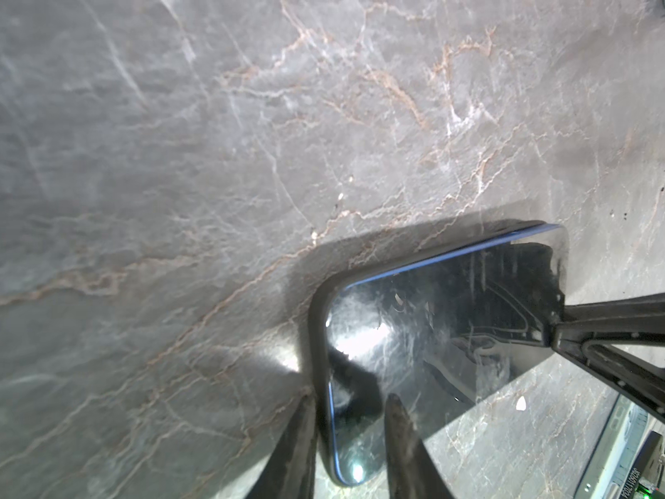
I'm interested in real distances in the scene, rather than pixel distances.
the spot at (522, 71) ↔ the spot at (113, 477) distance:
21.3cm
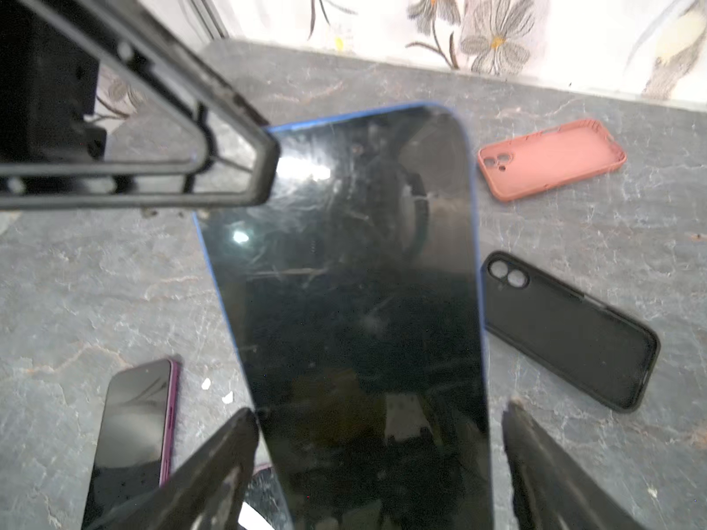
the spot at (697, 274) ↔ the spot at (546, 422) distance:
19.3cm
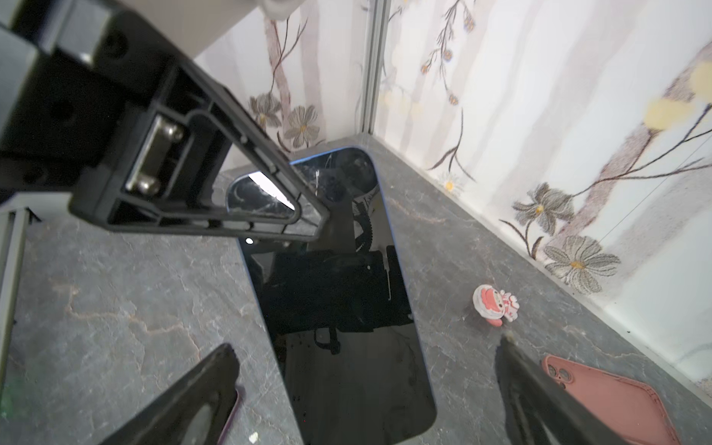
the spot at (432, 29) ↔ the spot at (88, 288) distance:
73.1cm
